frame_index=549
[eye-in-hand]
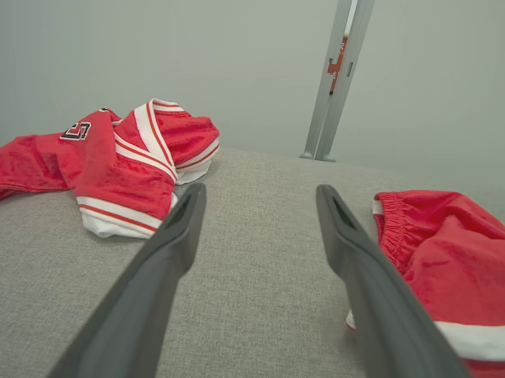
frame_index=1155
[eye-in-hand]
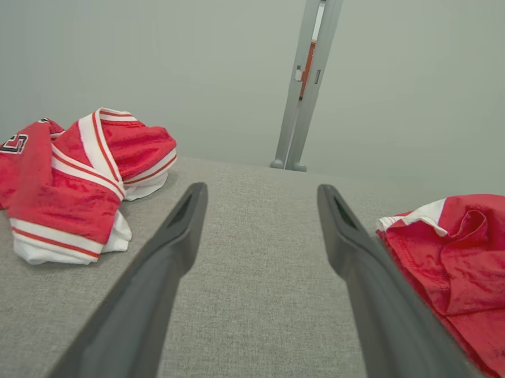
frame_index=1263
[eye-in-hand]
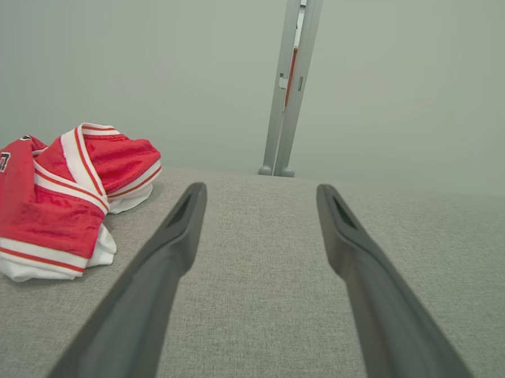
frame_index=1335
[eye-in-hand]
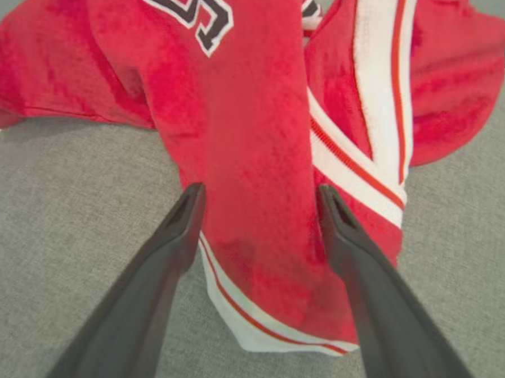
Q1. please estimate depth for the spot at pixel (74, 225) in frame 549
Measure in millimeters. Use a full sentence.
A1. The distance from the camera to the spot at pixel (74, 225) in frame 549 is 279 mm.

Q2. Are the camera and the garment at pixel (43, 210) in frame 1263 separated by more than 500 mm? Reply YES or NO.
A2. NO.

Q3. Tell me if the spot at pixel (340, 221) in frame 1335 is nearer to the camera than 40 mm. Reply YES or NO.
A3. NO.

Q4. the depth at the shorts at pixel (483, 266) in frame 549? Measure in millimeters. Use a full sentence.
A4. The depth of the shorts at pixel (483, 266) in frame 549 is 195 mm.

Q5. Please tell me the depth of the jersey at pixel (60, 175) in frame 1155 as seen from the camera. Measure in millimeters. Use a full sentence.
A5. The photo places the jersey at pixel (60, 175) in frame 1155 at a depth of 258 mm.

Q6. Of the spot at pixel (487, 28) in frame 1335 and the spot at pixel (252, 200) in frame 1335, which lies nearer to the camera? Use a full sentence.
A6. Between the spot at pixel (487, 28) in frame 1335 and the spot at pixel (252, 200) in frame 1335, the lens is nearest to the spot at pixel (252, 200) in frame 1335.

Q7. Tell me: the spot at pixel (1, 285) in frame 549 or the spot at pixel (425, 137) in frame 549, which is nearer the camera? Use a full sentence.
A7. Of the spot at pixel (1, 285) in frame 549 and the spot at pixel (425, 137) in frame 549, nearest the camera position is the spot at pixel (1, 285) in frame 549.

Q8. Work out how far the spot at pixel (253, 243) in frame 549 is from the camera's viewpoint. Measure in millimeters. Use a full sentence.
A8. The depth of the spot at pixel (253, 243) in frame 549 is 279 mm.

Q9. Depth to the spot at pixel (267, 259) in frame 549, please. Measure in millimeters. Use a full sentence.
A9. The spot at pixel (267, 259) in frame 549 sits 263 mm from the camera.

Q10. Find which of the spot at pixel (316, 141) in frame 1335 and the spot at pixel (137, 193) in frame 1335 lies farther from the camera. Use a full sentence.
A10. Of the spot at pixel (316, 141) in frame 1335 and the spot at pixel (137, 193) in frame 1335, the one with the larger depth is the spot at pixel (137, 193) in frame 1335.

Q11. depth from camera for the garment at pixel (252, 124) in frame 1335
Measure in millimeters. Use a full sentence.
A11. By my estimate, the garment at pixel (252, 124) in frame 1335 is 91 mm from the camera.

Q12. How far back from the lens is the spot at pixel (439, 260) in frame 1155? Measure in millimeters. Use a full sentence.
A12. By my estimate, the spot at pixel (439, 260) in frame 1155 is 255 mm from the camera.

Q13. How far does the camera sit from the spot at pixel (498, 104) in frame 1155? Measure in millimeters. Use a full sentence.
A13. The spot at pixel (498, 104) in frame 1155 is at a depth of 733 mm.

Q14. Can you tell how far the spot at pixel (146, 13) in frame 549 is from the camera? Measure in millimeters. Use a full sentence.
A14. The spot at pixel (146, 13) in frame 549 appears at a camera distance of 630 mm.

